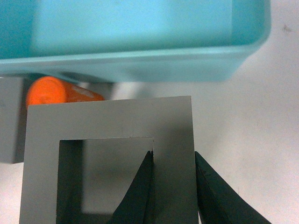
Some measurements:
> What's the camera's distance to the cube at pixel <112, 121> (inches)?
Around 3.7 in
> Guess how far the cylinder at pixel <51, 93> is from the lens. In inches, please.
Around 7.1 in
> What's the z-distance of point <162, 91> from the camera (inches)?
Around 9.1 in
